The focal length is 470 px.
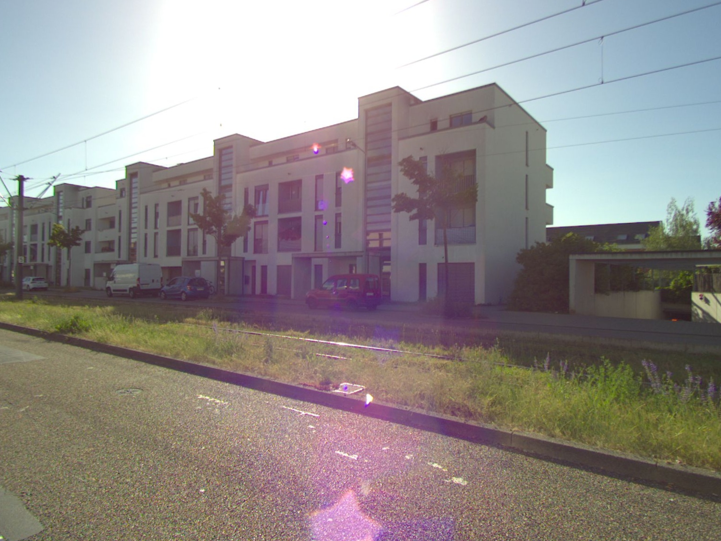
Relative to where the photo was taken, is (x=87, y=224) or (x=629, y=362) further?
(x=87, y=224)

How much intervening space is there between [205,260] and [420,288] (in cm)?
1715

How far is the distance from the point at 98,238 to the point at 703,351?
61191 millimetres

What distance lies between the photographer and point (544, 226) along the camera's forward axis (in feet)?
116

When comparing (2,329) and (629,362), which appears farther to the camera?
(2,329)

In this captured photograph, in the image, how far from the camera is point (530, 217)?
3255 cm

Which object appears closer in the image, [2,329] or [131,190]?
[2,329]

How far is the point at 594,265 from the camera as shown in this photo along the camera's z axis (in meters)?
22.9

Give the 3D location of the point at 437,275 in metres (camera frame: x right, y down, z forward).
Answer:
(4.45, 0.25, 27.70)

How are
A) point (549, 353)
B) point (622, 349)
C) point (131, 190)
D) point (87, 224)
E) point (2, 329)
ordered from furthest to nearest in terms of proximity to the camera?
point (87, 224), point (131, 190), point (2, 329), point (622, 349), point (549, 353)

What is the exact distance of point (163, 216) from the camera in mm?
44737

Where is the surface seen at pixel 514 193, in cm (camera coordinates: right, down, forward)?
(960, -468, 3008)

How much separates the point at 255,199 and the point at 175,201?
37.1 feet

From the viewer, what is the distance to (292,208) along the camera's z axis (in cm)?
3464

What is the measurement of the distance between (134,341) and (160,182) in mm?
44047

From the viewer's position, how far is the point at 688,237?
4991 centimetres

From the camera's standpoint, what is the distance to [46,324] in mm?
11411

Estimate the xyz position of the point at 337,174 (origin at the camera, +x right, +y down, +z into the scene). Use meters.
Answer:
(-1.64, -6.46, 32.21)

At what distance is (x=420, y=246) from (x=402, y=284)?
247 centimetres

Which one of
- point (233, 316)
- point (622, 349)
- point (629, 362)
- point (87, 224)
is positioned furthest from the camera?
point (87, 224)

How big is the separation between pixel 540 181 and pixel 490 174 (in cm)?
997

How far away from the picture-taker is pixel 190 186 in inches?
1657

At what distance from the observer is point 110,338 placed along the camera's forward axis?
29.2 ft
